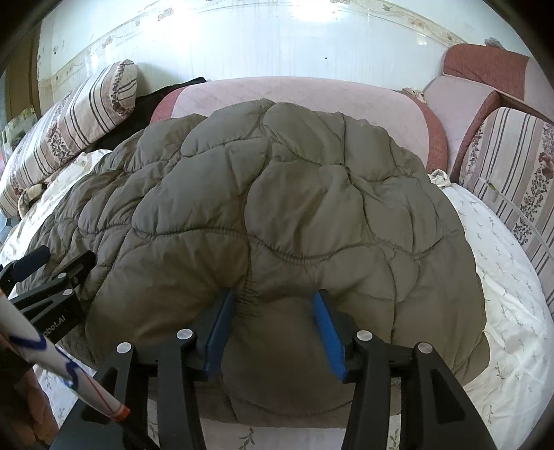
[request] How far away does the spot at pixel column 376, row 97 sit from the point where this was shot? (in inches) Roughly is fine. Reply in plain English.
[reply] The estimated depth of the spot at pixel column 376, row 97 from the camera is 15 inches.
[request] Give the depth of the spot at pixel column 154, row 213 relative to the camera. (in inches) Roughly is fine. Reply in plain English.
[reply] The depth of the spot at pixel column 154, row 213 is 5 inches.
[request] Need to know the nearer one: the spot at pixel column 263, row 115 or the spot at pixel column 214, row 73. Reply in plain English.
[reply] The spot at pixel column 263, row 115 and the spot at pixel column 214, row 73 differ in depth, and the closer of them is the spot at pixel column 263, row 115.
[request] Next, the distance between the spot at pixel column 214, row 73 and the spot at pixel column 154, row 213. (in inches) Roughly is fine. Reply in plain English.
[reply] distance from the spot at pixel column 214, row 73 to the spot at pixel column 154, row 213 is roughly 27 inches
